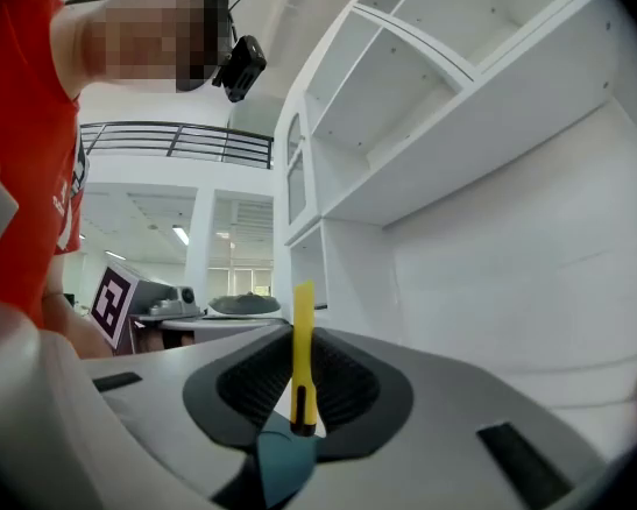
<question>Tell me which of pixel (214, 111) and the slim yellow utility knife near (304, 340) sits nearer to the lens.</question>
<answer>The slim yellow utility knife near (304, 340).</answer>
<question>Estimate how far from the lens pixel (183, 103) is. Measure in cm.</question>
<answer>199.7 centimetres.</answer>
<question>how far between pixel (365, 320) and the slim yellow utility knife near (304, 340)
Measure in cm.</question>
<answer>36.9 centimetres.</answer>
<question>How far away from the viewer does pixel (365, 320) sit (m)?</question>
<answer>0.436 metres.</answer>
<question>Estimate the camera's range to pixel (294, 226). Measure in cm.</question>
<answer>59.1 centimetres.</answer>
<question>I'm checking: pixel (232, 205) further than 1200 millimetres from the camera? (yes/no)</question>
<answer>Yes.</answer>
